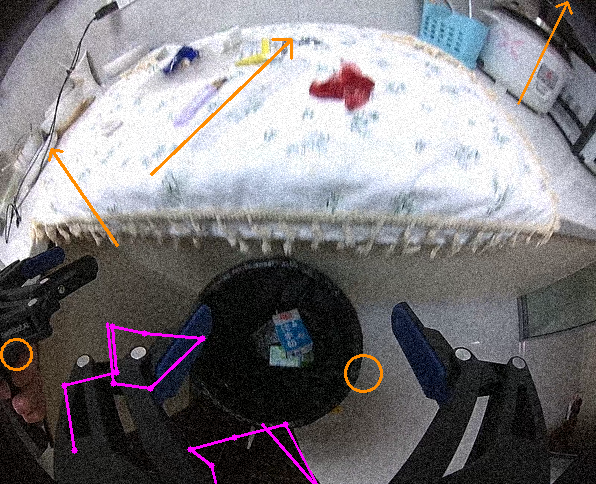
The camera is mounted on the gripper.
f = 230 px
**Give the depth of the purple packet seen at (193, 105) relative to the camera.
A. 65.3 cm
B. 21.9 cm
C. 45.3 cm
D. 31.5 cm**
B.

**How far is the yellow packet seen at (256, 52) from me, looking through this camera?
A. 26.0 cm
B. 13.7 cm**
A.

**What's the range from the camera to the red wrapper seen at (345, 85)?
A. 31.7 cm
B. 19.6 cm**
B.

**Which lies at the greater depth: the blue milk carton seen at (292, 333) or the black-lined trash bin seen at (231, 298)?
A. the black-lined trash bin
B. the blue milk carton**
B.

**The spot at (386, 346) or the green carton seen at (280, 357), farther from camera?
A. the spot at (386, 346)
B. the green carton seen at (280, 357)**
A.

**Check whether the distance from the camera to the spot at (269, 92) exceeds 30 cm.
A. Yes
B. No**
B.

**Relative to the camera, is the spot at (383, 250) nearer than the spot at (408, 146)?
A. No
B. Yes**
A.

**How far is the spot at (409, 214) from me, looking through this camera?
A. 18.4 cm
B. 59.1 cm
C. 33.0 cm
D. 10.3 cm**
A.

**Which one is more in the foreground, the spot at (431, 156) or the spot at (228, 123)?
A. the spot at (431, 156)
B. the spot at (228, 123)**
A.

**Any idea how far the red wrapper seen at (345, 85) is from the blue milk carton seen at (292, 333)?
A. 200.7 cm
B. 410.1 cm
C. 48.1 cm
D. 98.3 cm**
C.

